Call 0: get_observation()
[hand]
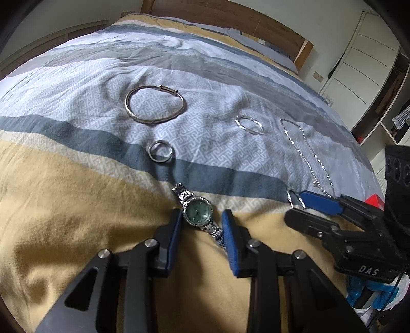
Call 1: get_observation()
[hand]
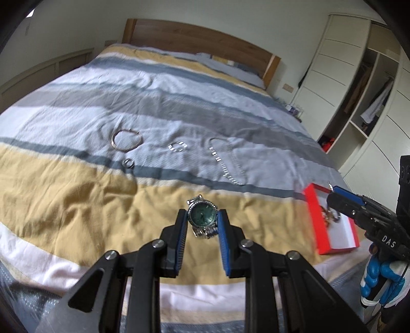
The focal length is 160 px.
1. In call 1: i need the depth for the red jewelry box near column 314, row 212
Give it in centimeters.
32.2 centimeters
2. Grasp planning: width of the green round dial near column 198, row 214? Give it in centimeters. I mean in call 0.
1.7 centimeters
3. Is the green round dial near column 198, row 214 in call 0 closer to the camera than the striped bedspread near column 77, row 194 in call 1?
yes
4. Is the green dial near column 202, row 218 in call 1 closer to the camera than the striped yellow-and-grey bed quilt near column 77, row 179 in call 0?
no
